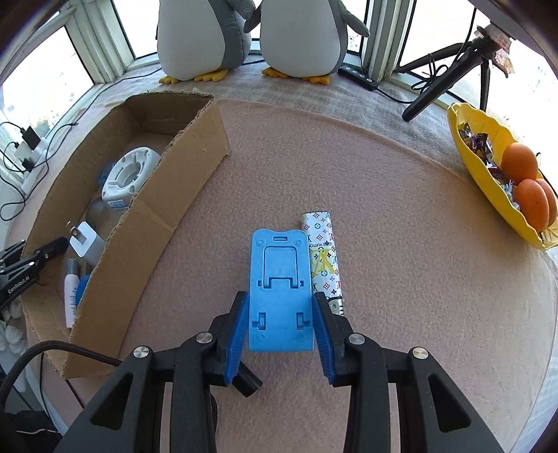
To fit around the blue plastic stand, the fingers should spread 3.5 cm.
In this photo, of the patterned silver tube and the blue plastic stand, the more distant one is the patterned silver tube.
Relative to the camera, the power strip sits at a depth of 24.2 cm.
